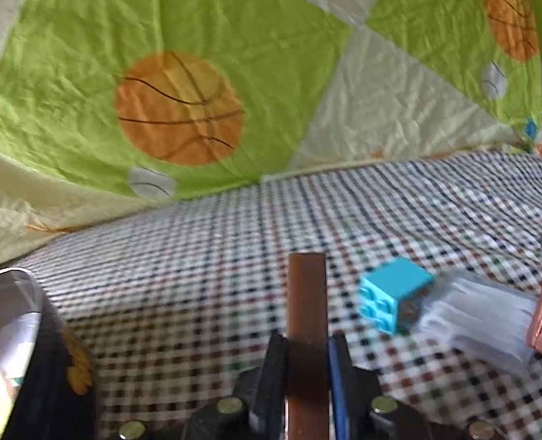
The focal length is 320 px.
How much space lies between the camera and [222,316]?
0.227 meters

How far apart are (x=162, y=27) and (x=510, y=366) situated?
1.482 ft

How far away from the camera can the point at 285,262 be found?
0.274 m

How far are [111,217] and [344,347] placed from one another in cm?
42.6

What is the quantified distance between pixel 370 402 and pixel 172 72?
38.3 centimetres

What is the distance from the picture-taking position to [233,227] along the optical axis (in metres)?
0.349

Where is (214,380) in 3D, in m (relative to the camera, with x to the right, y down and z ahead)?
(-0.036, 0.096, 0.175)

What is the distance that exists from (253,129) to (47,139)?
283 mm

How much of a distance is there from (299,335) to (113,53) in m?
0.379

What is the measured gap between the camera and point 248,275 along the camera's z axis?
26.7 centimetres

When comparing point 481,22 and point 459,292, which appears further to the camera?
point 481,22

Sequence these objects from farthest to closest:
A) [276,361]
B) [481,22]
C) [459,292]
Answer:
[481,22]
[459,292]
[276,361]

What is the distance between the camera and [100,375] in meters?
0.186

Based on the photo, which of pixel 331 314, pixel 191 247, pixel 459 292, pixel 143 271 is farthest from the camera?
pixel 191 247

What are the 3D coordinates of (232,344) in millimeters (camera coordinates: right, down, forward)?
(-27, 82, 200)

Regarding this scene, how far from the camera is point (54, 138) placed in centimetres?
34.5

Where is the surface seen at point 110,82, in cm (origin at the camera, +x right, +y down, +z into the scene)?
(-19.8, -17.3, 33.0)

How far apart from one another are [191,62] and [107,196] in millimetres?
216

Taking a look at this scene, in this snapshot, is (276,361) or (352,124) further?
(352,124)

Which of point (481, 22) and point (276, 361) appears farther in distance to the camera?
point (481, 22)

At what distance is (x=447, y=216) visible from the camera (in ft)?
1.001

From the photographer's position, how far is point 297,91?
38.3 centimetres

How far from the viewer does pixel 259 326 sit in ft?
0.691
